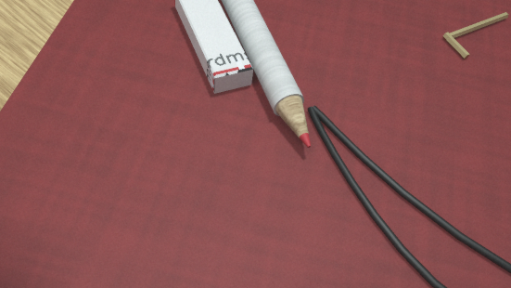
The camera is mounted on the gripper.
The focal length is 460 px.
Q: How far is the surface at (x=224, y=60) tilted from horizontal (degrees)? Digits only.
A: 0
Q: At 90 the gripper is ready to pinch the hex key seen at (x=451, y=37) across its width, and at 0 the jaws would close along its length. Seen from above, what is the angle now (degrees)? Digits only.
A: 30
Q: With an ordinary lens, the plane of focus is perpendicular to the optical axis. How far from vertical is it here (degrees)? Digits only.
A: 55
